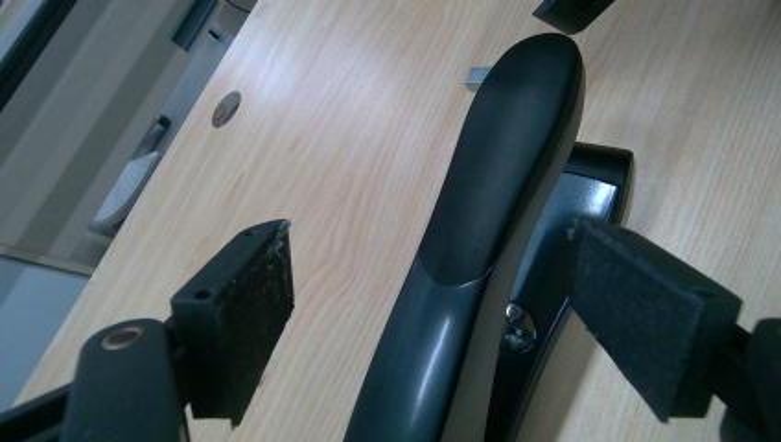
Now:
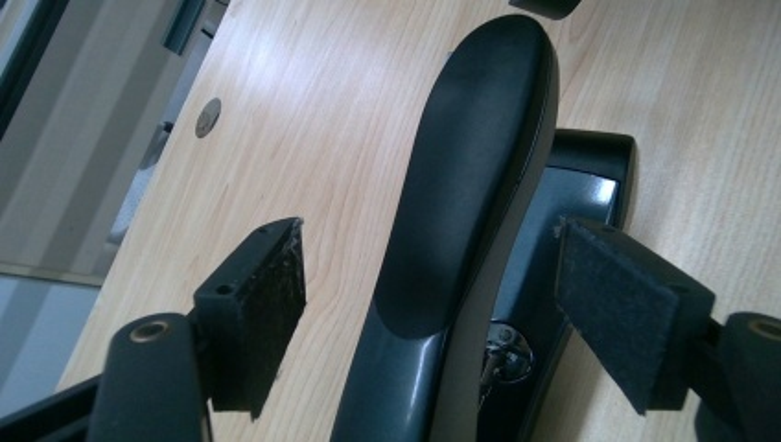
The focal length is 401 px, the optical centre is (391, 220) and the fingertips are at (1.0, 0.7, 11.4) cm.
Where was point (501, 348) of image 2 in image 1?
[508, 322]
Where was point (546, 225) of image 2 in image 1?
[552, 221]
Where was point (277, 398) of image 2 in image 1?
[274, 390]
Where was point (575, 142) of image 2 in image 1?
[582, 153]
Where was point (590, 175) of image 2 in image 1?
[594, 180]
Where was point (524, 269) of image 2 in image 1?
[531, 258]
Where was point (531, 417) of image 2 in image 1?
[530, 385]
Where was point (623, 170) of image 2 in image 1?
[623, 177]
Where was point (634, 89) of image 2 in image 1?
[634, 112]
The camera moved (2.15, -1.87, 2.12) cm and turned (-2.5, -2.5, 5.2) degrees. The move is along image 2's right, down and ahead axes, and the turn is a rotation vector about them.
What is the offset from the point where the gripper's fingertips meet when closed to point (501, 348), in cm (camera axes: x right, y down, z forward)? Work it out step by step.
In image 1: (508, 322)
Lens distortion: small
Without the rotation = (508, 322) rotated by (2.5, 2.5, -5.2) degrees = (534, 293)
Shift in y = 293 - 348 = -55 px
Pixels from centre = 293 - 220 = 73 px
Depth = (focal length × move down - pixels from centre × move ahead) / shift = (401 × (-1.87) - 73 × 2.12) / (-55) = (-749.87 - 154.76) / (-55) = -904.63 / (-55) = 16.4 cm
Right of the camera = (x - centre x) × depth / focal length = (501 - 391) × 16.4 / 401 = 4.5 cm
Down from the camera = (y - centre y) × depth / focal length = (348 - 220) × 16.4 / 401 = 5.2 cm
Offset = (right, down, depth) - fingertips = (4.5, 5.2, 16.4) - (1.0, 0.7, 11.4) = (3.5, 4.5, 5.0) cm
Between the fingers? no
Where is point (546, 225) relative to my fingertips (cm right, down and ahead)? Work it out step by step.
In image 1: (552, 221)
Lens distortion: small
Without the rotation = (552, 221) rotated by (2.5, 2.5, -5.2) degrees = (572, 188)
Shift in y = 188 - 225 = -37 px
Pixels from centre = 188 - 220 = -32 px
Depth = (focal length × move down - pixels from centre × move ahead) / shift = (401 × (-1.87) - (-32) × 2.12) / (-37) = (-749.87 - (-67.84)) / (-37) = -682.03 / (-37) = 18.4 cm
Right of the camera = (x - centre x) × depth / focal length = (546 - 391) × 18.4 / 401 = 7.1 cm
Down from the camera = (y - centre y) × depth / focal length = (225 - 220) × 18.4 / 401 = 0.2 cm
Offset = (right, down, depth) - fingertips = (7.1, 0.2, 18.4) - (1.0, 0.7, 11.4) = (6.1, -0.5, 7.0) cm
Between the fingers? no
